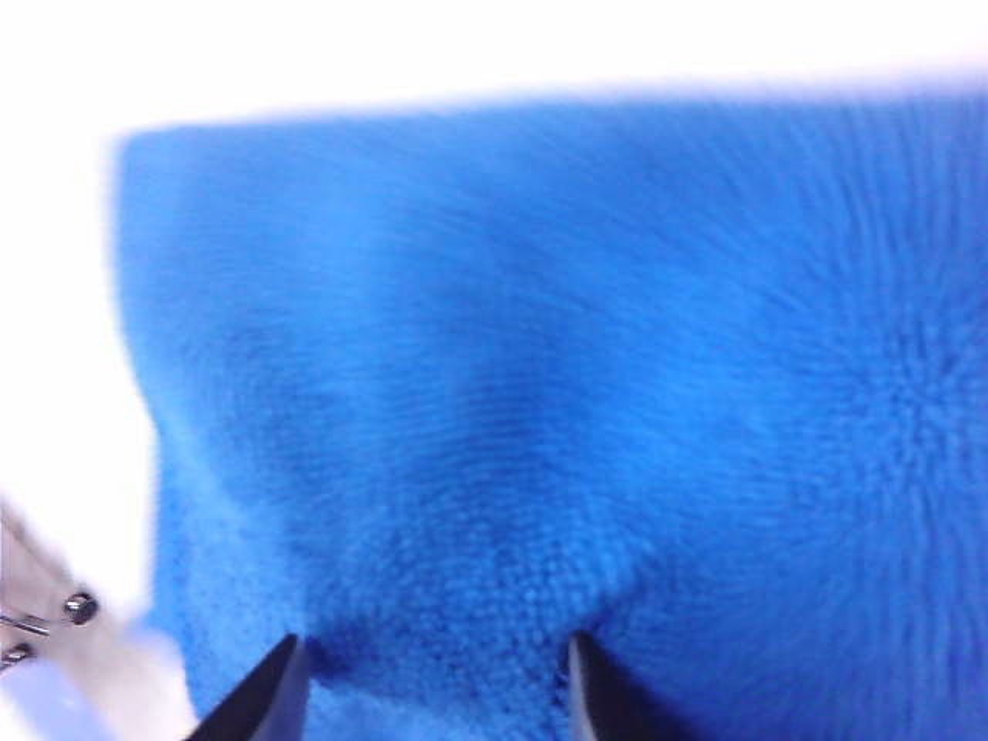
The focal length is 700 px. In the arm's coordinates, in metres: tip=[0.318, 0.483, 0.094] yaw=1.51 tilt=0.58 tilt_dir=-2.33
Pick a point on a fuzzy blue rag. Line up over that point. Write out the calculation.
Fuzzy blue rag: at (505, 378)
Spot straight below the gripper: (485, 596)
Gap right in the picture ≈ -0.002 m
Gap up in the picture ≈ 0.032 m
Picture right, in the arm's axes = (cos(yaw), sin(yaw)) = (cos(1.51), sin(1.51)) = (0.061, 0.998)
Picture up, in the arm's axes = (-sin(yaw), cos(yaw)) = (-0.998, 0.061)
Move = gap right × picture right + gap up × picture up = -0.002 × (0.061, 0.998) + 0.032 × (-0.998, 0.061) = (-0.032, 0.000) m
Goal = tip + move = (0.318, 0.483) + (-0.032, 0.000) = (0.286, 0.483) m
Length of the move = √((-0.032)² + 0.000²) = 0.032 m
Already lined up (within 0.02 m)? 0.032 ≥ 0.02, so no
